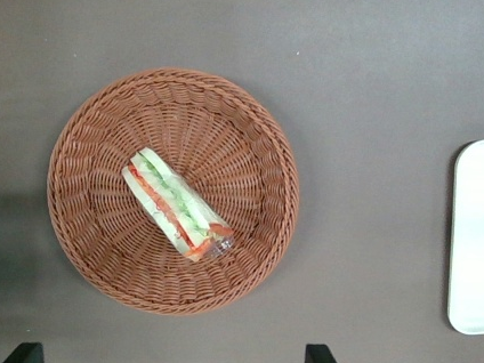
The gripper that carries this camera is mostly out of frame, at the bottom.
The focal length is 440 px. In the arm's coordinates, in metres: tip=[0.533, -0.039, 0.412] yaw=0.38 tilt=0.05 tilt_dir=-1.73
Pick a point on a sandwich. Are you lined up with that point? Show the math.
Sandwich: pixel (176, 207)
Going straight down, the gripper lands at: (208, 183)
Offset right in the image ≈ -0.032 m
Offset up in the image ≈ -0.013 m
Image right, in the arm's axes = (cos(yaw), sin(yaw)) = (cos(0.38), sin(0.38)) = (0.929, 0.371)
Image up, in the arm's axes = (-sin(yaw), cos(yaw)) = (-0.371, 0.929)
Move = offset right × image right + offset up × image up = -0.032 × (0.929, 0.371) + (-0.013) × (-0.371, 0.929) = (-0.025, -0.024) m
New position = tip + move = (0.533, -0.039) + (-0.025, -0.024) = (0.508, -0.063) m
Length of the move = √((-0.025)² + (-0.024)²) = 0.035 m
Lined up (within 0.02 m)? 0.035 ≥ 0.02, so no
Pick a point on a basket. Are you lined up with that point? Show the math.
Basket: pixel (95, 250)
Going straight down, the gripper lands at: (208, 183)
Offset right in the image ≈ -0.143 m
Offset up in the image ≈ -0.082 m
Image right, in the arm's axes = (cos(yaw), sin(yaw)) = (cos(0.38), sin(0.38)) = (0.929, 0.371)
Image up, in the arm's axes = (-sin(yaw), cos(yaw)) = (-0.371, 0.929)
Move = offset right × image right + offset up × image up = -0.143 × (0.929, 0.371) + (-0.082) × (-0.371, 0.929) = (-0.102, -0.129) m
New position = tip + move = (0.533, -0.039) + (-0.102, -0.129) = (0.431, -0.168) m
Length of the move = √((-0.102)² + (-0.129)²) = 0.164 m
Lined up (within 0.02 m)? 0.164 ≥ 0.02, so no
